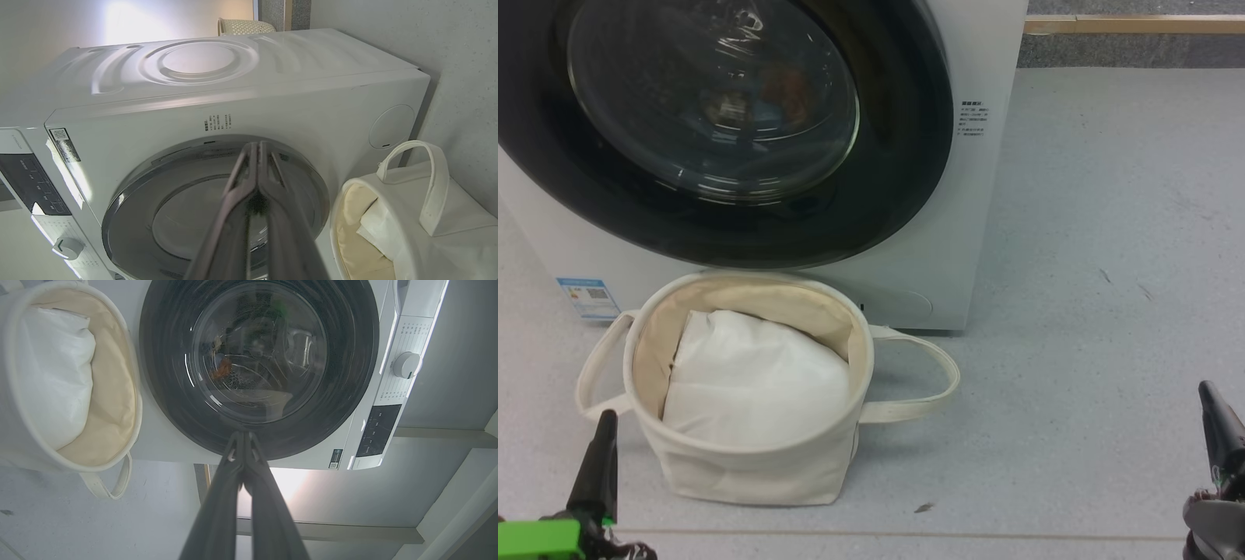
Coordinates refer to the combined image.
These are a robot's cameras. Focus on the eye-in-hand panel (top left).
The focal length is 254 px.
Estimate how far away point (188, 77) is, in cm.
50.3
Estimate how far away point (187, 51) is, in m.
0.632
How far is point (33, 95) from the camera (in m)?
0.444
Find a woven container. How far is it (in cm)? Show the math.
Pixel: (243, 26)
Endpoints: (217, 26), (273, 26)
Size in pixels = 273 − 217 = 56 px
Real size ≈ 24.9 cm
Distance from the camera = focal length × real size / size in pixels = 254 × 24.9 / 56 = 112.9 cm
